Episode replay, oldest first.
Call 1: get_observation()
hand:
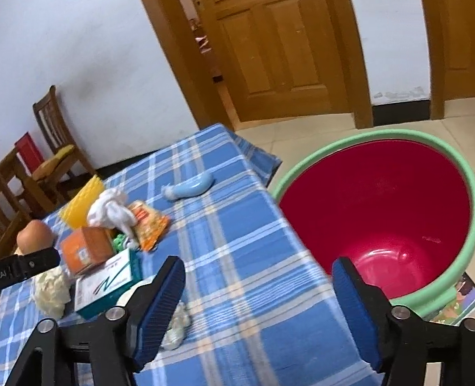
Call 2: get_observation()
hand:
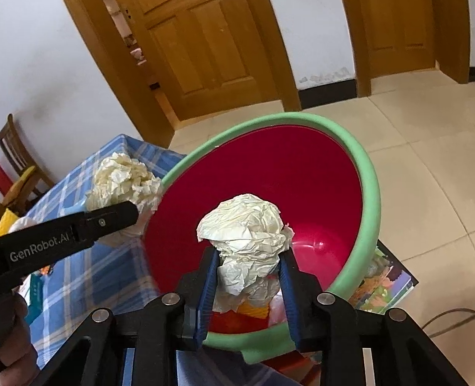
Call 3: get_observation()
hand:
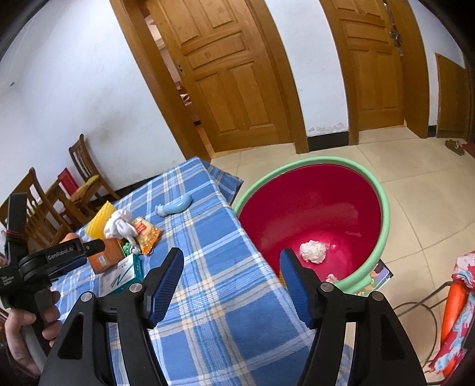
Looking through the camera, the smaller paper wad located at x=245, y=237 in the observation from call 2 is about 0.11 meters away.
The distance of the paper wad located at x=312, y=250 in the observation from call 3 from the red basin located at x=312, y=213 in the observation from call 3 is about 0.09 meters.
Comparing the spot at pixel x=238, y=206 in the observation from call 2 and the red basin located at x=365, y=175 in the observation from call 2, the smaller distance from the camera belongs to the spot at pixel x=238, y=206 in the observation from call 2.
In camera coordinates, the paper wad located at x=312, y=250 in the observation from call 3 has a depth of 0.41 meters.
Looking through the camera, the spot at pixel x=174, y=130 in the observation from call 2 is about 1.66 meters away.
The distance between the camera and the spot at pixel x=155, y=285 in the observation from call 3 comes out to 0.08 meters.
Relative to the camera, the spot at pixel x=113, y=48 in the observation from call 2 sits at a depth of 1.06 meters.
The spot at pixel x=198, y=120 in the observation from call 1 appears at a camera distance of 1.50 meters.
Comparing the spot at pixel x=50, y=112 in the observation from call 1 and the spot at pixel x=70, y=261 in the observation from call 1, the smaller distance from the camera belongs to the spot at pixel x=70, y=261 in the observation from call 1.
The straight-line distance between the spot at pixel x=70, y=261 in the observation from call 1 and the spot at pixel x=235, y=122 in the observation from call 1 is 1.73 meters.
